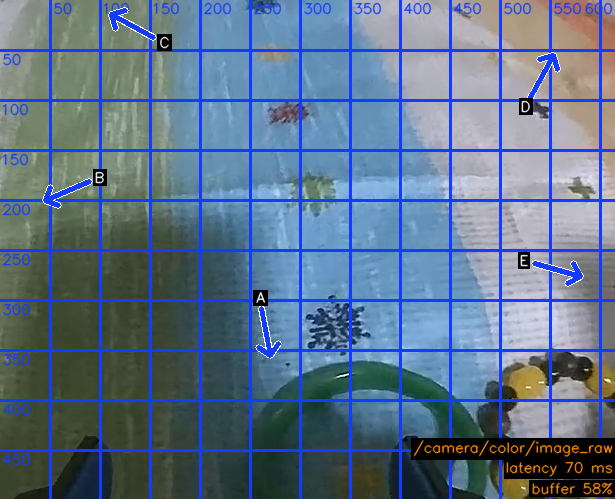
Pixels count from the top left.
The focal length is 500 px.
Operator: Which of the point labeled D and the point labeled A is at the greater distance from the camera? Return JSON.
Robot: {"estimate": "point labeled D"}
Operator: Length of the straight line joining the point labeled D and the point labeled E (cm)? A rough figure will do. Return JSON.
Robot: {"estimate_cm": 21}
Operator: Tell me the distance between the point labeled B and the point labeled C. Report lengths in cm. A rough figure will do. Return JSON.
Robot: {"estimate_cm": 16}
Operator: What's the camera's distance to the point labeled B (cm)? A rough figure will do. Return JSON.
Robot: {"estimate_cm": 19}
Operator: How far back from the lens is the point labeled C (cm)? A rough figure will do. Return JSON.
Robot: {"estimate_cm": 28}
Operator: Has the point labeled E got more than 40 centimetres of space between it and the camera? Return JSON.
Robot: {"estimate": false}
